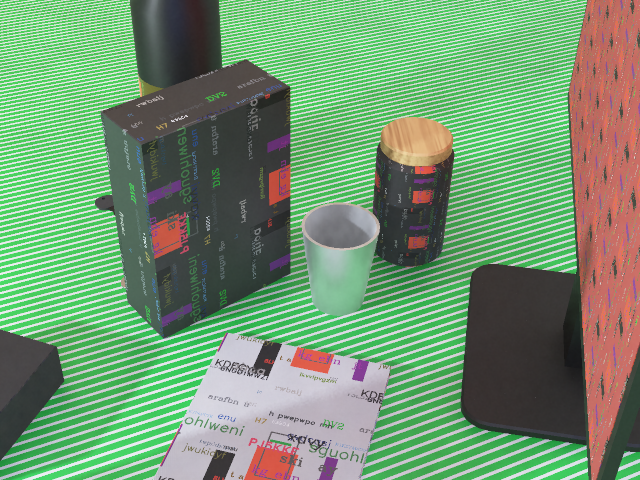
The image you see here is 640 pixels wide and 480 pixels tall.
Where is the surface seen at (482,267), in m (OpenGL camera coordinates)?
(0.167, -0.028, -0.971)

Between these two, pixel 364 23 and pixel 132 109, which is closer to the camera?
pixel 132 109

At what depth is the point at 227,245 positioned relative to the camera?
88.7 centimetres

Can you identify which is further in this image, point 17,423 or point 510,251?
point 510,251

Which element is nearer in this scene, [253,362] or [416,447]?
[416,447]

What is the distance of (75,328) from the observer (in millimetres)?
904

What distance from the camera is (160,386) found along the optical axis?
0.85 meters

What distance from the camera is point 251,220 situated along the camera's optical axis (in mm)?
891

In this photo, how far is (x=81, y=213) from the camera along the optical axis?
1.05 m

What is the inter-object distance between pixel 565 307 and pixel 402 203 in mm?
189

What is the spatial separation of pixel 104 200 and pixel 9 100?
0.28 m

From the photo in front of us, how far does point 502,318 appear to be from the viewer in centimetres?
91.1

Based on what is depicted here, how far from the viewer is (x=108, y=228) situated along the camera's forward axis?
1026 millimetres

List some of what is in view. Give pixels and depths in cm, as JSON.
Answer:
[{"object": "cup", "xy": [339, 266], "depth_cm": 87.4}]

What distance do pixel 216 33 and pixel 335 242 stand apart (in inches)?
9.51

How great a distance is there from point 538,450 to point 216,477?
0.888 ft

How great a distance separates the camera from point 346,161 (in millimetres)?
1138

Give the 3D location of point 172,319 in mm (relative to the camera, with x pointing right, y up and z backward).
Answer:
(-138, -75, -888)
